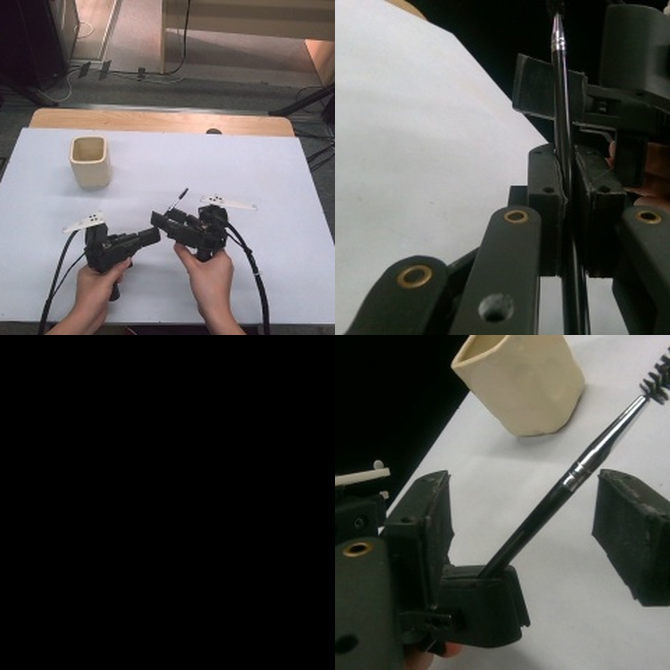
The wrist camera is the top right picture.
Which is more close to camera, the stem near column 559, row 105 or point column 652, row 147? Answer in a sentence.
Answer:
The stem near column 559, row 105 sits closer.
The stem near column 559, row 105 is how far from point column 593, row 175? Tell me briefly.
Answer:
About 2.7 cm, straight-line.
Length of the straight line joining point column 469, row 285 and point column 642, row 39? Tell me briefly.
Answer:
Just about 7.3 cm.
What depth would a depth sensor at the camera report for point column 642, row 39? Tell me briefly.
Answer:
Close to 7.7 cm.
